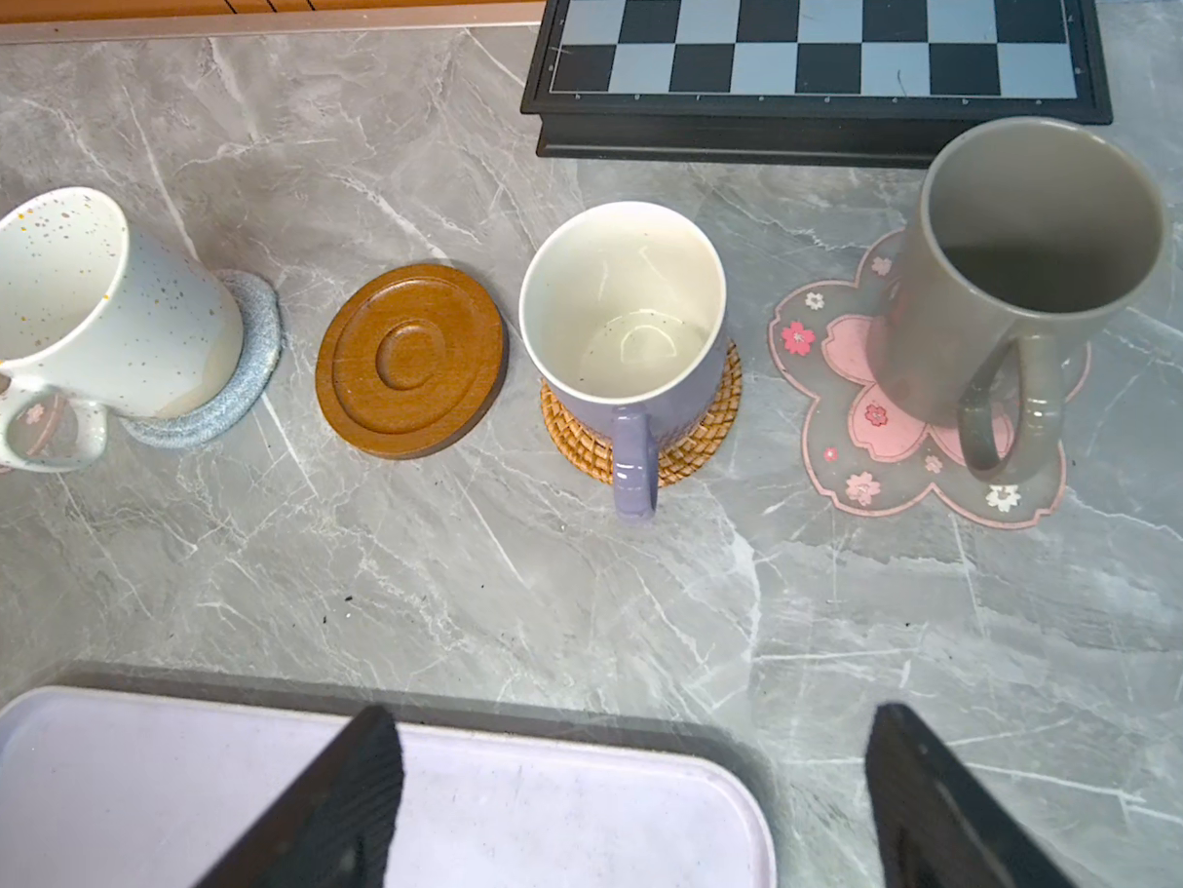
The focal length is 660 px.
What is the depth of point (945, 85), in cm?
35.5
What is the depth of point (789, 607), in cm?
30.3
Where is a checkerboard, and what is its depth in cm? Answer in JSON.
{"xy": [903, 13], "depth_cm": 37.6}
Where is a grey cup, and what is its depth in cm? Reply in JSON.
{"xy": [1027, 256], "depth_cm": 29.2}
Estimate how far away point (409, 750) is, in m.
0.30
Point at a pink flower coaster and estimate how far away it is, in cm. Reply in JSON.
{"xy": [884, 460], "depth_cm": 31.9}
